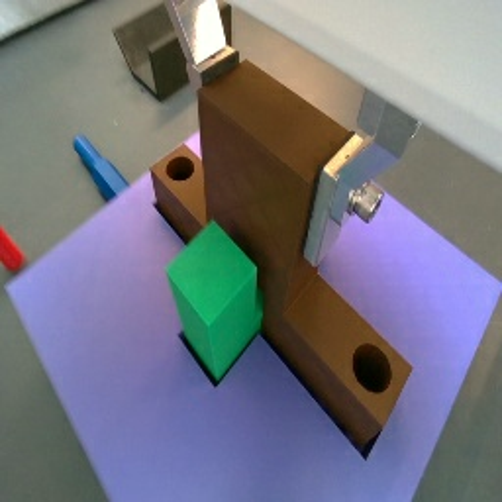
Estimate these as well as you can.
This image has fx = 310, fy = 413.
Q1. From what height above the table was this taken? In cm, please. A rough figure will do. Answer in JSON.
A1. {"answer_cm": 22}

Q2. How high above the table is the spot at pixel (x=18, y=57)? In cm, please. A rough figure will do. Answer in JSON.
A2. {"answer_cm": 0}

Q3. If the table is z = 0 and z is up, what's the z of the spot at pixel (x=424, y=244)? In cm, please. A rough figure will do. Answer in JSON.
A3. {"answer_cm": 5}

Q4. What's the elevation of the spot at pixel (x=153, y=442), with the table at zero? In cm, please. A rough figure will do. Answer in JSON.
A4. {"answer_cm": 5}

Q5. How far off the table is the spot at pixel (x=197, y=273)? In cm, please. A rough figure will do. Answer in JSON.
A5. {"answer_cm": 11}

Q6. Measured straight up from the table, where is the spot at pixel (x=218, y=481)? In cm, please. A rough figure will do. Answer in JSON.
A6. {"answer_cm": 5}

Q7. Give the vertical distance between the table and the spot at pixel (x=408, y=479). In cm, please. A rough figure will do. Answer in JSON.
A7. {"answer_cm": 5}

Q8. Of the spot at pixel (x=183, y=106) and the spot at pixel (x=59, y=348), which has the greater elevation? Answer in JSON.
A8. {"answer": "spot at pixel (x=59, y=348)"}

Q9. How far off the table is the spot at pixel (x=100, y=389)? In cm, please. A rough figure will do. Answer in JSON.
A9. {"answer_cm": 5}

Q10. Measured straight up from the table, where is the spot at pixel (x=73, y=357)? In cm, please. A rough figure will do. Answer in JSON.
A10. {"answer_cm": 5}

